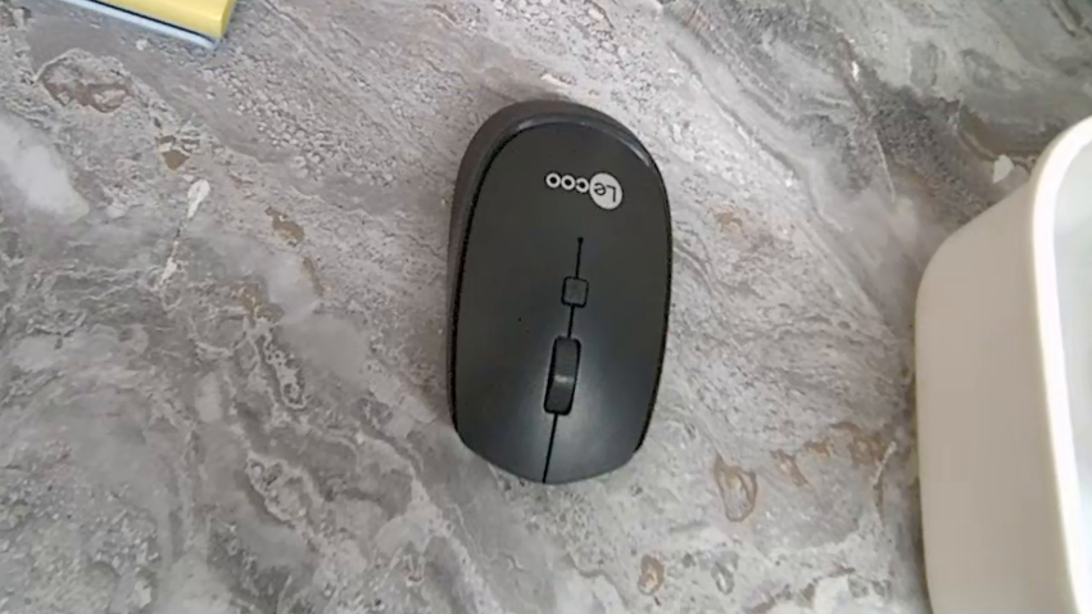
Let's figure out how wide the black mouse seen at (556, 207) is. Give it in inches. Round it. ~2 inches
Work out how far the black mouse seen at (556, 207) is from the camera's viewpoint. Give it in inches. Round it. ~9 inches
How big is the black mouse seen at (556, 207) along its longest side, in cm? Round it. ~9 centimeters
